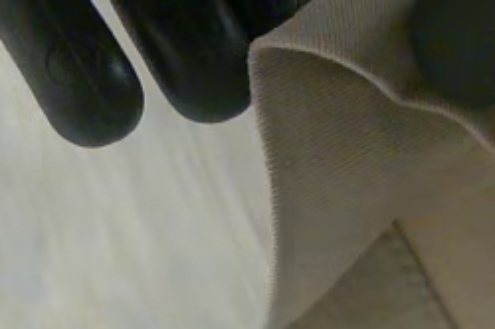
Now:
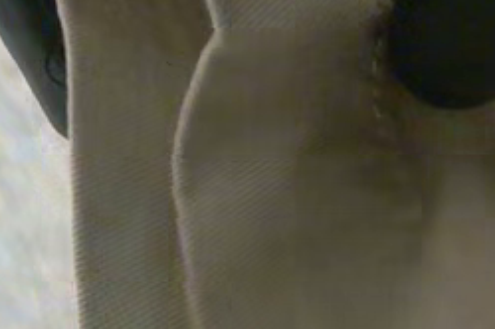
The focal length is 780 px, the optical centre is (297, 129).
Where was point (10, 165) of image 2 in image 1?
out of view
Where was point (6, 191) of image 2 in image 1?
out of view
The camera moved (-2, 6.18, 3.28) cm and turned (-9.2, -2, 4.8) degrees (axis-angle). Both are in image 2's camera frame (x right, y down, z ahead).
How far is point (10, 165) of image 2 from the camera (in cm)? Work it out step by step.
Match in image 1: out of view, so can't triangulate
Depth: about 65.1 cm
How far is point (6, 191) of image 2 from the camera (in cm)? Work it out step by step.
Match in image 1: out of view, so can't triangulate
Depth: about 65.3 cm
